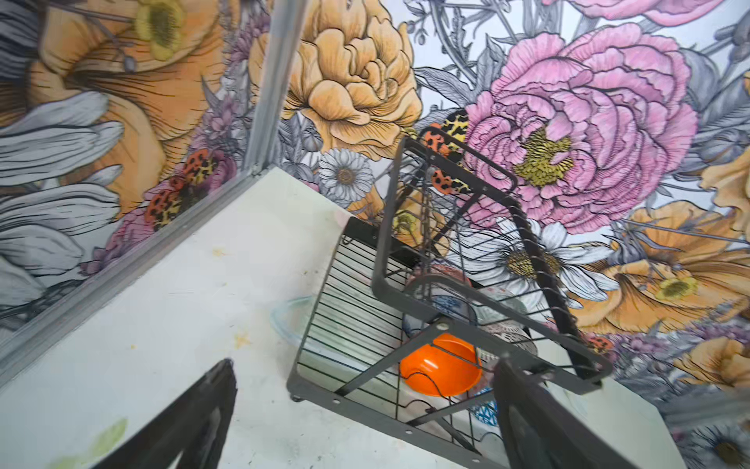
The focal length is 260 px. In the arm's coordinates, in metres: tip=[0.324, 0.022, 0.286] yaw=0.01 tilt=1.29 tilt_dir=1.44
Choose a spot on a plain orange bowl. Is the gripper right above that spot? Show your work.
Plain orange bowl: at (438, 366)
Where the gripper would land: (251, 462)
Gap right in the image ≈ 0.232 m
Gap up in the image ≈ 0.109 m
Image right, in the arm's axes = (cos(yaw), sin(yaw)) = (cos(0.01), sin(0.01)) = (1.000, 0.010)
Image up, in the arm's axes = (-sin(yaw), cos(yaw)) = (-0.010, 1.000)
Move = gap right × image right + gap up × image up = 0.232 × (1.000, 0.010) + 0.109 × (-0.010, 1.000) = (0.231, 0.111) m
Target = tip + move = (0.324, 0.022) + (0.231, 0.111) = (0.555, 0.133) m
Length of the move = √(0.231² + 0.111²) = 0.256 m
Lined up (within 0.02 m)? 0.256 ≥ 0.02, so no
